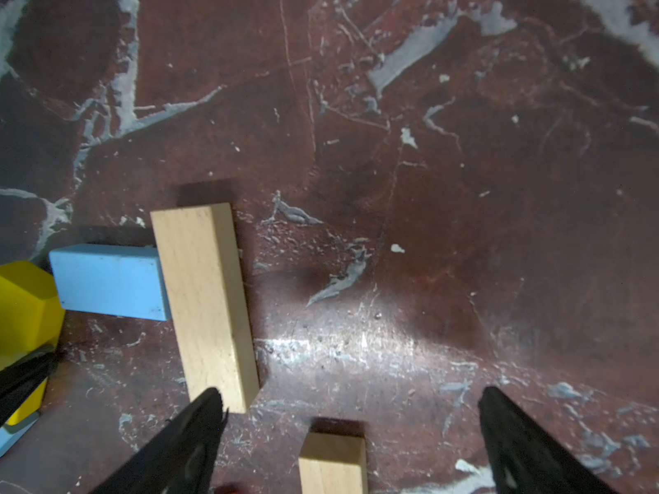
The axial distance from the jaws to the light-blue block located at (110, 278) is 4.3 centimetres.
To be in line with the light-blue block located at (110, 278), the fingertips should slide 11.1 centimetres left.
